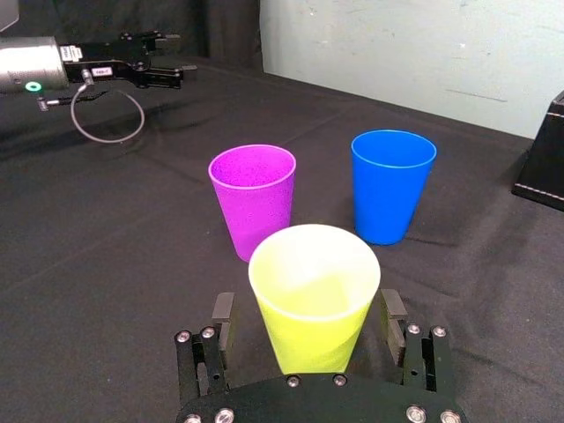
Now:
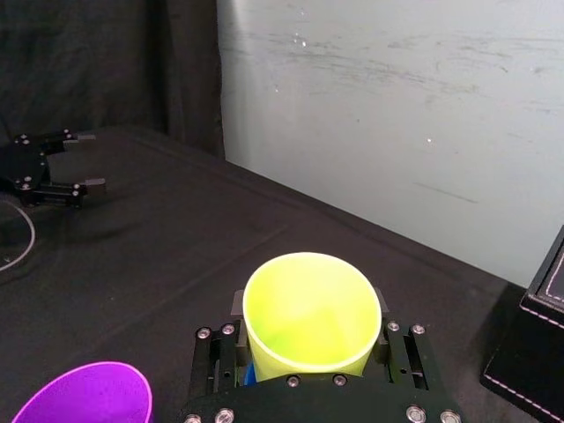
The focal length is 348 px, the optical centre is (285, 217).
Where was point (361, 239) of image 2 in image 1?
[406, 119]
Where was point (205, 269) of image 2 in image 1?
[280, 141]
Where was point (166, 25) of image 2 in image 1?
out of view
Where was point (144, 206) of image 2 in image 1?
[214, 107]
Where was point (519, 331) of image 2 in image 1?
[544, 135]
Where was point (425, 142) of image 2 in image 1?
[457, 47]
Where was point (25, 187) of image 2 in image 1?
[141, 68]
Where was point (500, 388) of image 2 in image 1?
[528, 191]
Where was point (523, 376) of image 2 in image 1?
[545, 174]
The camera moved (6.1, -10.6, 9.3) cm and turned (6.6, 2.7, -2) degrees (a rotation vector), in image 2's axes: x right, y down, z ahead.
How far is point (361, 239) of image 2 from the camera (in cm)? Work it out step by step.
In image 1: (406, 119)
Lens distortion: small
Without the rotation = (406, 119) rotated by (-6.6, -2.7, 2) degrees = (388, 166)
Shift in y = 166 - 239 = -73 px
Pixels from centre = 166 - 217 = -51 px
Depth = (focal length * move down - pixels from centre * move ahead) / shift = (348 * (-10.6) - (-51) * 9.3) / (-73) = (-3688.8 - (-474.3)) / (-73) = -3214.5 / (-73) = 44.0 cm
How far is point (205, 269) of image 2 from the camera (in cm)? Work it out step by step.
In image 1: (280, 141)
Lens distortion: small
Without the rotation = (280, 141) rotated by (-6.6, -2.7, 2) degrees = (266, 182)
Shift in y = 182 - 269 = -87 px
Pixels from centre = 182 - 217 = -35 px
Depth = (focal length * move down - pixels from centre * move ahead) / shift = (348 * (-10.6) - (-35) * 9.3) / (-87) = (-3688.8 - (-325.5)) / (-87) = -3363.3 / (-87) = 38.7 cm
